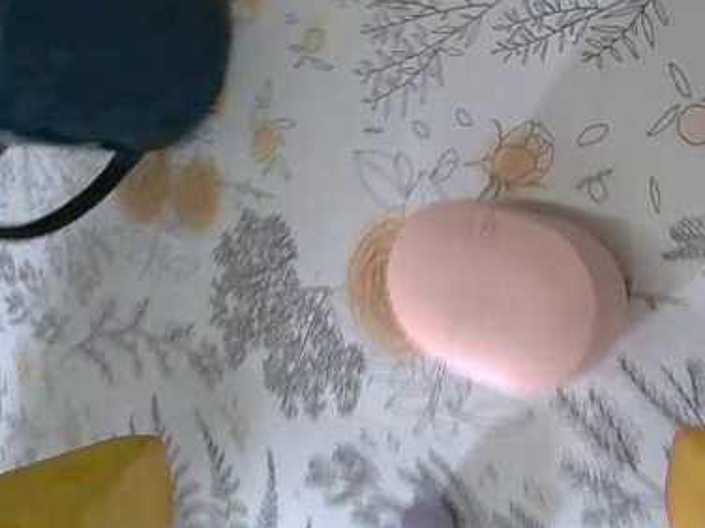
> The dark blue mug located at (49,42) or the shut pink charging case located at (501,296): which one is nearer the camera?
The shut pink charging case
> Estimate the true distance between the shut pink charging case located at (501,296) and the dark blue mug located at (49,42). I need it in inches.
6.2 in
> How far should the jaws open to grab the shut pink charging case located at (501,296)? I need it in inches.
1.7 in
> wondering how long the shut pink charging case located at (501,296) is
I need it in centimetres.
6.1 cm
